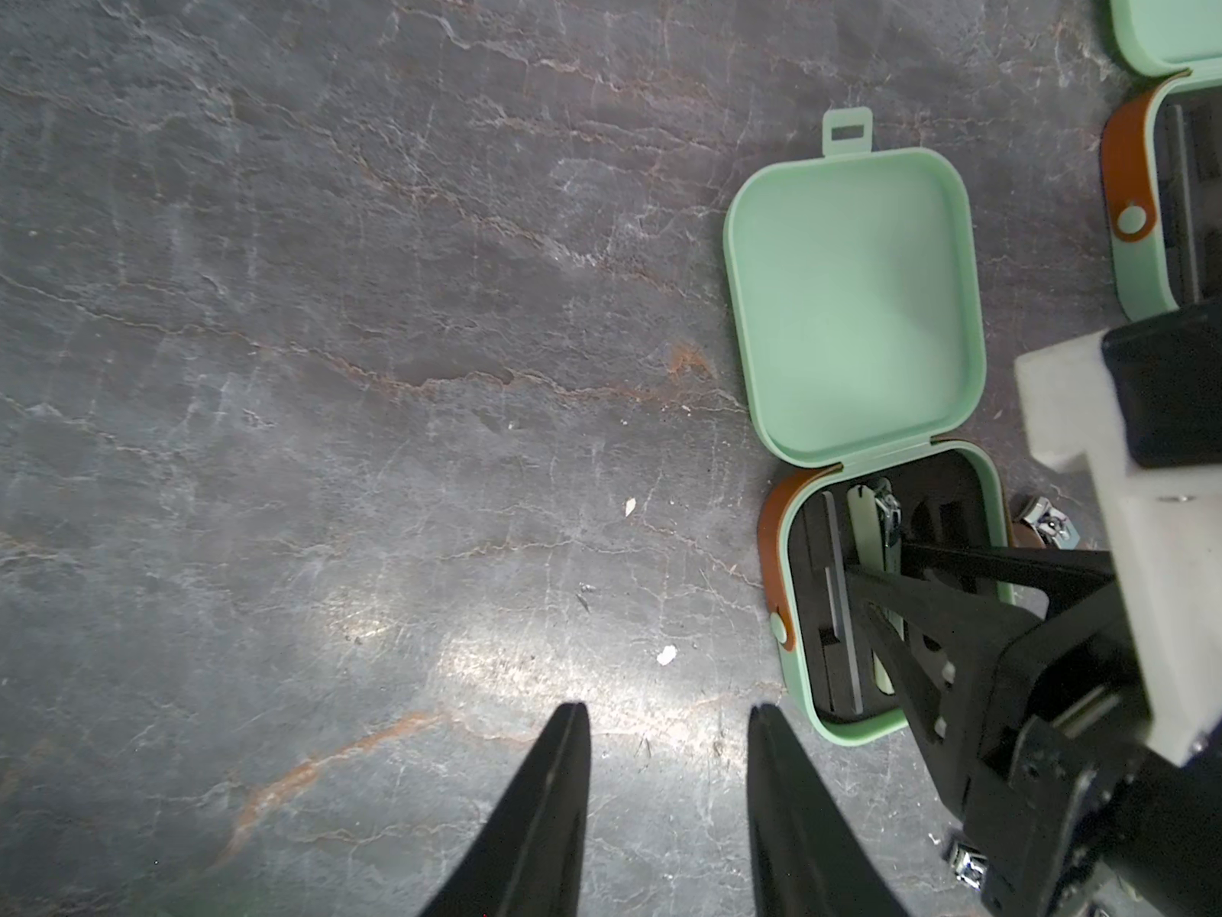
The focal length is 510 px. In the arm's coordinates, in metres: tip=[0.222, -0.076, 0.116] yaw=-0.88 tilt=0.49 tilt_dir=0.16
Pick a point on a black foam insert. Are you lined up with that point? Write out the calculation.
Black foam insert: pixel (1215, 131)
Where the gripper would land: (590, 571)
Offset right in the picture ≈ 0.303 m
Offset up in the picture ≈ 0.185 m
Picture right, in the arm's axes = (cos(yaw), sin(yaw)) = (cos(-0.88), sin(-0.88)) = (0.637, -0.771)
Picture up, in the arm's axes = (-sin(yaw), cos(yaw)) = (0.771, 0.637)
Move = offset right × picture right + offset up × picture up = 0.303 × (0.637, -0.771) + 0.185 × (0.771, 0.637) = (0.336, -0.116) m
Target = tip + move = (0.222, -0.076) + (0.336, -0.116) = (0.558, -0.192) m
Distance to move = √(0.336² + (-0.116)²) = 0.355 m
Lined up (within 0.02 m)? 0.355 ≥ 0.02, so no
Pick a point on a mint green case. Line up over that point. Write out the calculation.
Mint green case: pixel (848, 231)
Where the gripper would land: (590, 571)
Offset right in the picture ≈ 0.109 m
Offset up in the picture ≈ 0.128 m
Picture right, in the arm's axes = (cos(yaw), sin(yaw)) = (cos(-0.88), sin(-0.88)) = (0.637, -0.771)
Picture up, in the arm's axes = (-sin(yaw), cos(yaw)) = (0.771, 0.637)
Move = offset right × picture right + offset up × picture up = 0.109 × (0.637, -0.771) + 0.128 × (0.771, 0.637) = (0.168, -0.003) m
Target = tip + move = (0.222, -0.076) + (0.168, -0.003) = (0.390, -0.079) m
Distance to move = √(0.168² + (-0.003)²) = 0.168 m
Lined up before the move (within 0.02 m)? 0.168 ≥ 0.02, so no
